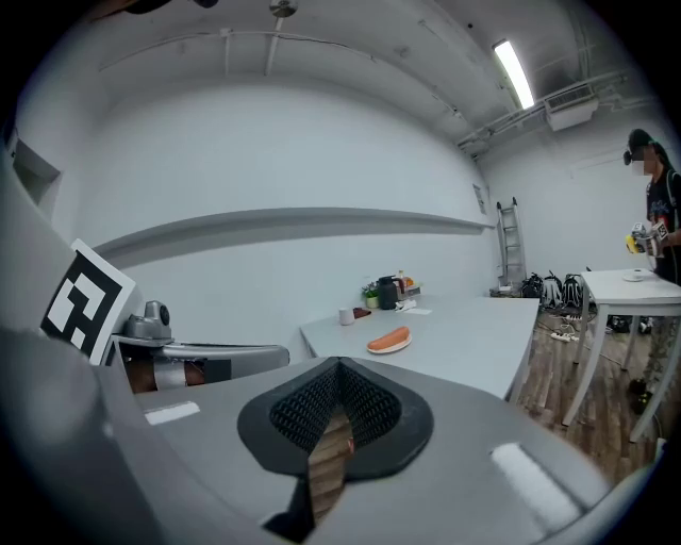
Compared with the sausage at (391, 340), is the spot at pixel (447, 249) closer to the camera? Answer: no
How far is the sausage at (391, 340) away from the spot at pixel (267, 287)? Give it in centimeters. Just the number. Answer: 77.6
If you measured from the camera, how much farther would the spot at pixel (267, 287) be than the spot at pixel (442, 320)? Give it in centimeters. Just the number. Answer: 30.9
